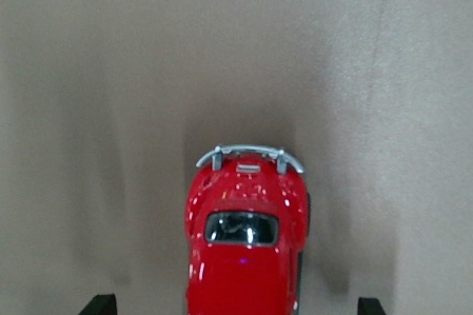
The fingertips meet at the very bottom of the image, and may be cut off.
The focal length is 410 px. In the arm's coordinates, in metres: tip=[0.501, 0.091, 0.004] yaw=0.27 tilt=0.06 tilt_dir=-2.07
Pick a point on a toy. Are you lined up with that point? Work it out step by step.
Toy: at (248, 205)
Going straight down, the gripper lands at: (241, 308)
Gap right in the picture ≈ 0.007 m
Gap up in the picture ≈ 0.050 m
Picture right, in the arm's axes = (cos(yaw), sin(yaw)) = (cos(0.27), sin(0.27)) = (0.964, 0.267)
Picture up, in the arm's axes = (-sin(yaw), cos(yaw)) = (-0.267, 0.964)
Move = gap right × picture right + gap up × picture up = 0.007 × (0.964, 0.267) + 0.050 × (-0.267, 0.964) = (-0.007, 0.050) m
Goal = tip + move = (0.501, 0.091) + (-0.007, 0.050) = (0.494, 0.141) m
Distance to move = √((-0.007)² + 0.050²) = 0.050 m
Lined up (within 0.02 m)? 0.050 ≥ 0.02, so no
